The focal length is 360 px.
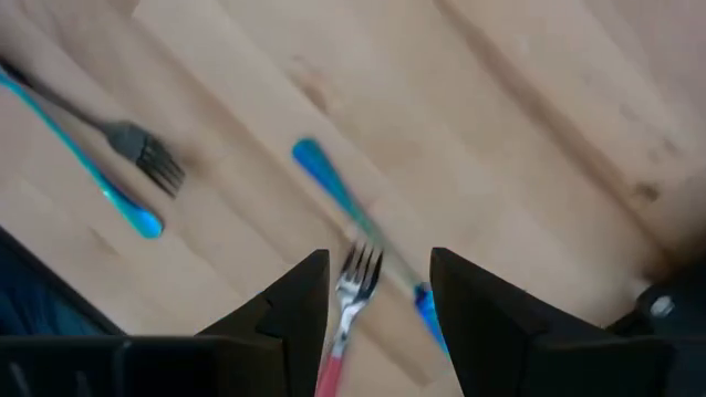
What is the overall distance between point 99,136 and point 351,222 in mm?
181

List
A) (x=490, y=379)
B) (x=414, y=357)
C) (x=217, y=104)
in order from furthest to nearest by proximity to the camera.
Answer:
1. (x=414, y=357)
2. (x=217, y=104)
3. (x=490, y=379)

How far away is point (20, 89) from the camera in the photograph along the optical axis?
236 mm

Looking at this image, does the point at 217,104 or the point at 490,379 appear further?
the point at 217,104

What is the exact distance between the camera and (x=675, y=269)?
8.29 inches

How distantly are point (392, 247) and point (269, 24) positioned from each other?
154mm

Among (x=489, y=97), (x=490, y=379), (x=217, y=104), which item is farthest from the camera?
(x=217, y=104)

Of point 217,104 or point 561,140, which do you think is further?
point 217,104

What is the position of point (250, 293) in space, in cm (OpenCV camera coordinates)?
(-7.4, 6.9, 25.8)

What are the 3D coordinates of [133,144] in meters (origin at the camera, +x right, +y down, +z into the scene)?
(-0.147, -0.036, 0.238)

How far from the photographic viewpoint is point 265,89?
0.714 ft

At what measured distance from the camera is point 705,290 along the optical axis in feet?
0.64

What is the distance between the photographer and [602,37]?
186mm

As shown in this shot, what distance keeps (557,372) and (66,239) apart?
12.93 inches

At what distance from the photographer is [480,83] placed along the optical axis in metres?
0.20

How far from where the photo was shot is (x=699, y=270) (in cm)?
19.7

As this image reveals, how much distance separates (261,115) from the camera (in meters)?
0.22

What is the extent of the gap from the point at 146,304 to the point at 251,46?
20.8 centimetres

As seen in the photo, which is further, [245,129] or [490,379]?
[245,129]

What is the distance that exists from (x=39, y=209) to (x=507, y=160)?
331 mm

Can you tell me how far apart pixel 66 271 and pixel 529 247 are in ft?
1.11

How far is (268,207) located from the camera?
0.24 meters

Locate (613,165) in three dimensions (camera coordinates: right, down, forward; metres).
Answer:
(0.147, -0.019, 0.201)
